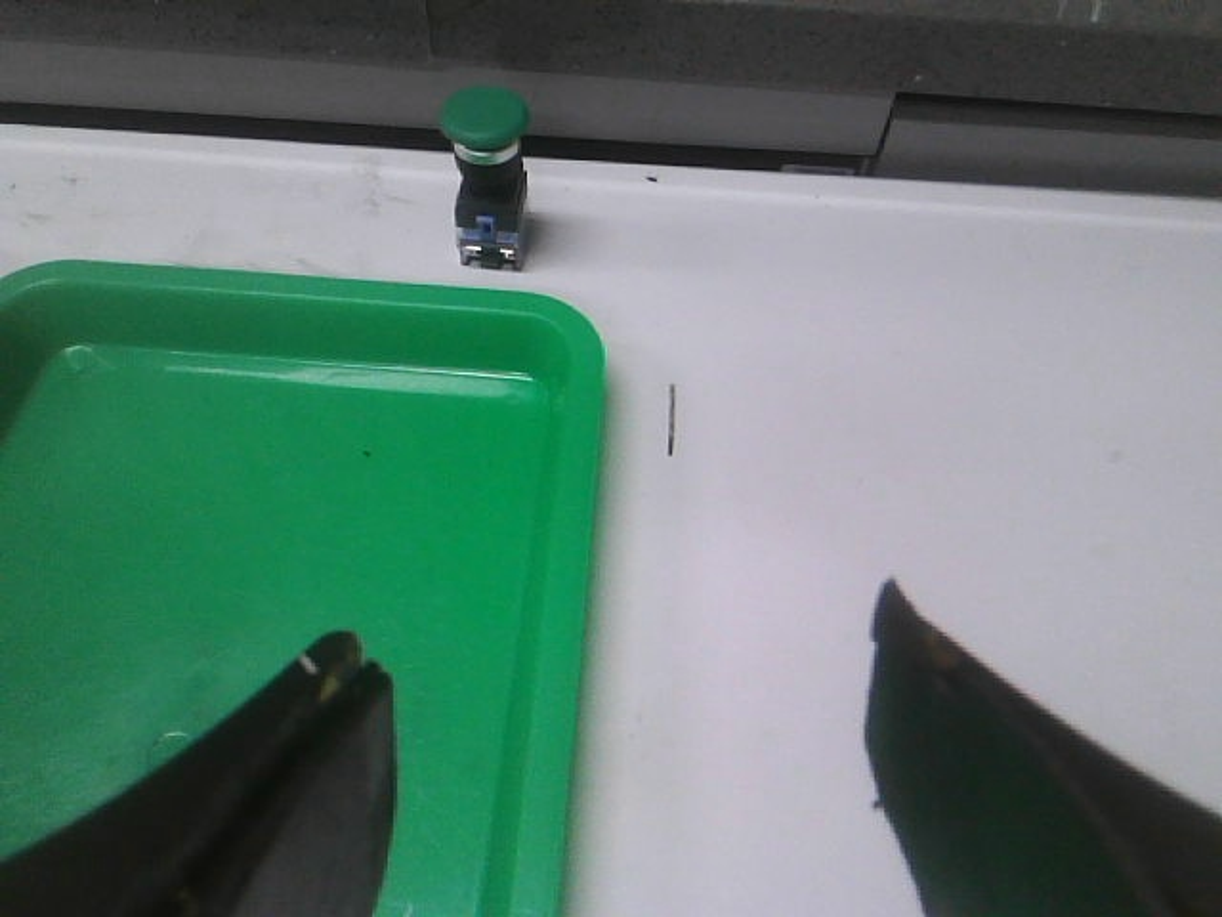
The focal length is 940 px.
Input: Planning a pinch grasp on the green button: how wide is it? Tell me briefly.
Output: In reality, the green button is 3.6 cm wide.
